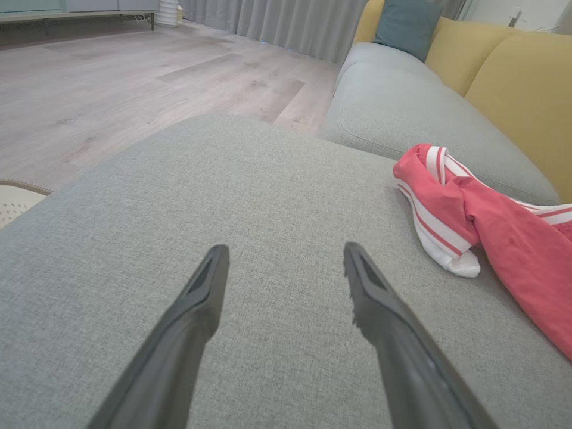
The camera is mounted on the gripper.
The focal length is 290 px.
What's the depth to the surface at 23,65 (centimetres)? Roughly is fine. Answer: It's about 141 cm away.
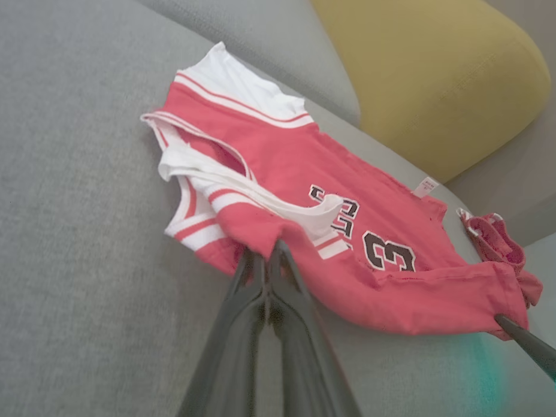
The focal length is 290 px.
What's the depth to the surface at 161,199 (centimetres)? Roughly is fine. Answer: It's about 20 cm away.
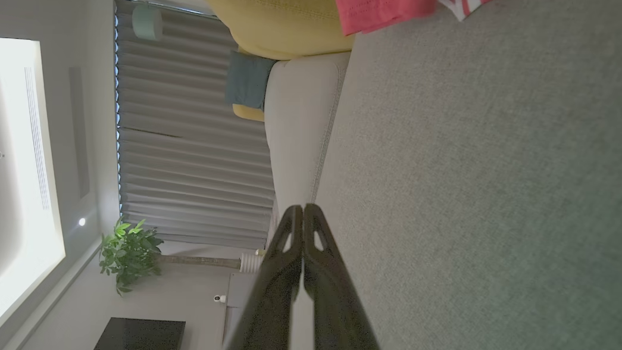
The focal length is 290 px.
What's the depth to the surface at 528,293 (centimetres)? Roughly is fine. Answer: It's about 12 cm away.
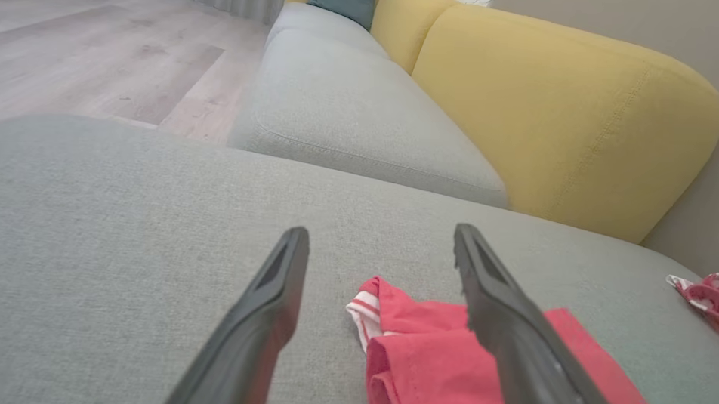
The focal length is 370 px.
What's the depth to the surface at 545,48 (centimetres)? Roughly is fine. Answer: It's about 84 cm away.
